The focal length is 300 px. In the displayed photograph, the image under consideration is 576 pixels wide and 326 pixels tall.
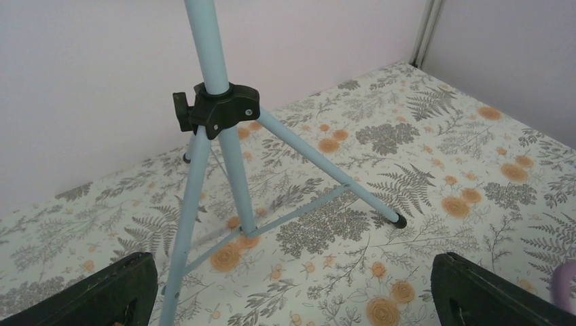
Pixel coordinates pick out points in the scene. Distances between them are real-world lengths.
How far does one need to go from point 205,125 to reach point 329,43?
479mm

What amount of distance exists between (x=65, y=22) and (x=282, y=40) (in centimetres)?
33.3

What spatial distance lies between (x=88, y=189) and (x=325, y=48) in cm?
53.1

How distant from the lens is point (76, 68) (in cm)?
40.5

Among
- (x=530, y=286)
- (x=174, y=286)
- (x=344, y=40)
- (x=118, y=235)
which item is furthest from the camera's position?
(x=344, y=40)

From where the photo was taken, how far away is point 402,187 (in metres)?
0.493

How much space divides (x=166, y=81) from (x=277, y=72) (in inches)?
8.52

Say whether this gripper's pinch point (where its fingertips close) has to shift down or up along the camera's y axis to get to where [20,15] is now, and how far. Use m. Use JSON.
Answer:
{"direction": "up", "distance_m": 0.207}

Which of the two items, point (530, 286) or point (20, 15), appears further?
point (530, 286)

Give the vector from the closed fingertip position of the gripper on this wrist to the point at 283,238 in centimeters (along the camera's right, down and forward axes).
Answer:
(-1.0, 7.8, 34.0)

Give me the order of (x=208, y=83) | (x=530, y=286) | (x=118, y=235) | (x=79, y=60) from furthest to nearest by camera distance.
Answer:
(x=118, y=235)
(x=79, y=60)
(x=530, y=286)
(x=208, y=83)

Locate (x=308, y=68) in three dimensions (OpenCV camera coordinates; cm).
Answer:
(4.1, -20.3, 63.4)

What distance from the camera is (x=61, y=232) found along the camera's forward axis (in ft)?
1.478

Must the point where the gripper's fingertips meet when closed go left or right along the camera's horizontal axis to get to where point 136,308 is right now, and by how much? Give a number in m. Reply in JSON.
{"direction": "left", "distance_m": 0.046}

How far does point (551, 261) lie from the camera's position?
0.398m

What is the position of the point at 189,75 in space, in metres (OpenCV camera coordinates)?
(-0.170, -0.149, 0.501)

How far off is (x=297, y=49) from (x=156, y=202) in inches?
15.35

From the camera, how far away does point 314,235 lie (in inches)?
17.16

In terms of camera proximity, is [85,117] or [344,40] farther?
[344,40]

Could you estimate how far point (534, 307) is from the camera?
2.31 inches

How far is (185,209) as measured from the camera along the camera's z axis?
245 millimetres

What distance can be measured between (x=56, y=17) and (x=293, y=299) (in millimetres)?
460

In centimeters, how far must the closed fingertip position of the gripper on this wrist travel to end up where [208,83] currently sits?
17.6

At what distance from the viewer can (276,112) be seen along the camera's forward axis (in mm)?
648

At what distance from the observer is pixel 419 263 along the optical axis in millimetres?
400

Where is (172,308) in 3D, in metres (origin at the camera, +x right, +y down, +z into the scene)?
(-0.104, 0.130, 0.260)

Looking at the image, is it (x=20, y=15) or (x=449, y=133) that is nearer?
(x=20, y=15)
